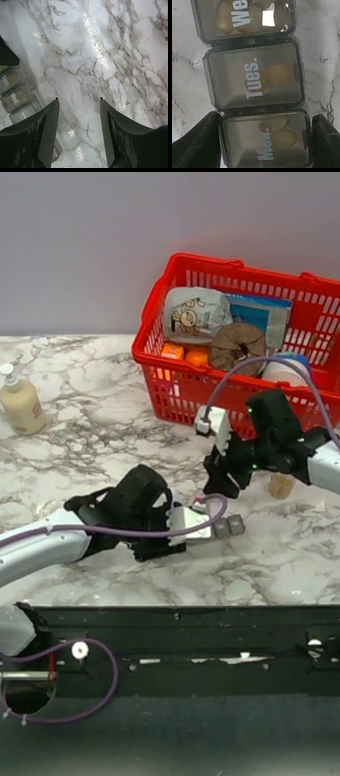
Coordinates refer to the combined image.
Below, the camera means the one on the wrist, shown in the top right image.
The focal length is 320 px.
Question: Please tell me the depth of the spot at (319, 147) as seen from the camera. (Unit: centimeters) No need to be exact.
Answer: 11 cm.

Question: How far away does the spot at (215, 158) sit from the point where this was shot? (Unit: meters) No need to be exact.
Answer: 0.13 m.

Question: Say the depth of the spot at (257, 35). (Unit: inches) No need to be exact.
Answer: 5 in.

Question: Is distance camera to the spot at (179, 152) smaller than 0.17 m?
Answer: Yes.

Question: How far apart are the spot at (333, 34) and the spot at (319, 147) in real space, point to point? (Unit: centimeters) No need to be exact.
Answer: 9 cm.

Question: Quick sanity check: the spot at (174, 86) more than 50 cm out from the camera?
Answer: No.

